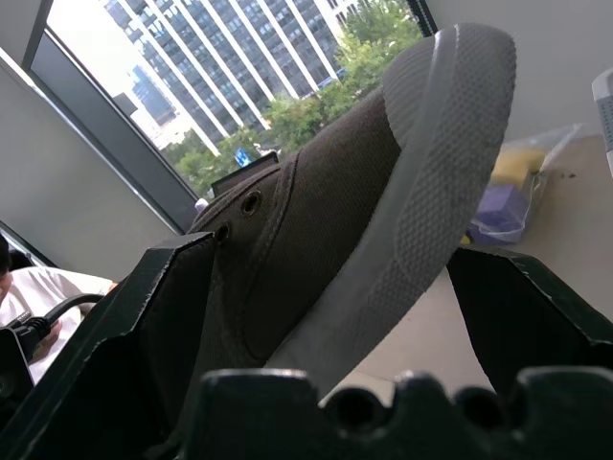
Find which of point 324,329 and point 15,379 lies farther from the camera.
a. point 15,379
b. point 324,329
Answer:
a. point 15,379
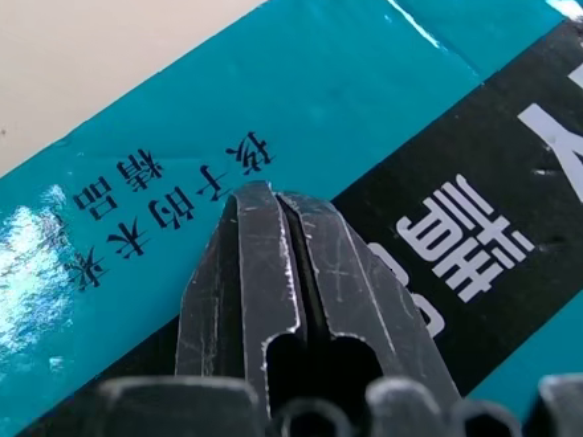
Find which of point 105,155 and point 388,277 lies farther from the camera.
a. point 105,155
b. point 388,277
Answer:
a. point 105,155
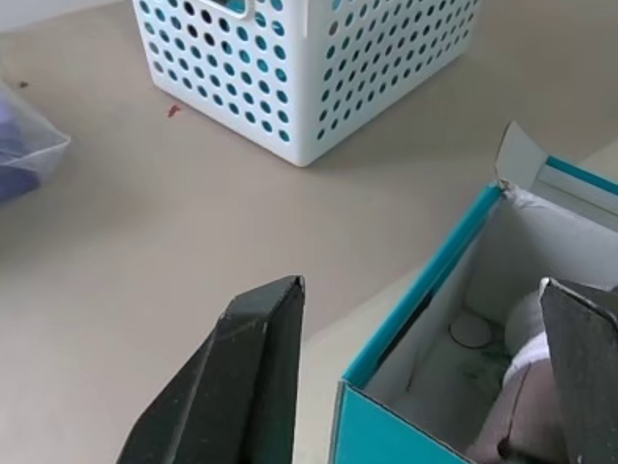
Find which of point 77,403 and point 442,455 lies farther from the camera.
a. point 77,403
b. point 442,455
Answer:
a. point 77,403
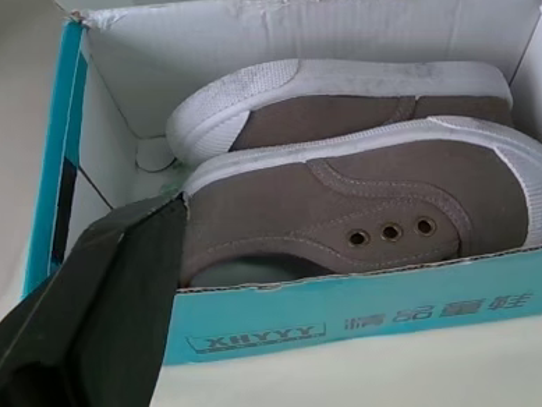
Find which of point 236,98 and point 73,292 lies farther from the camera.
a. point 236,98
b. point 73,292
Answer:
a. point 236,98
